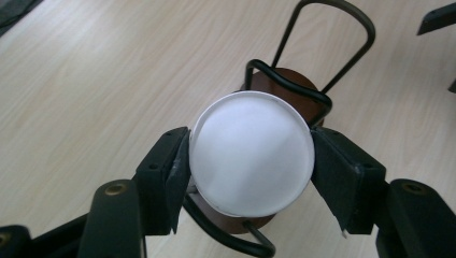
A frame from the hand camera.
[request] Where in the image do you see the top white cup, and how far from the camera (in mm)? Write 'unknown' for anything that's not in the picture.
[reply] column 251, row 154, 92mm
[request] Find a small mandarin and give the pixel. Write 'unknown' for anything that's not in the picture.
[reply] unknown
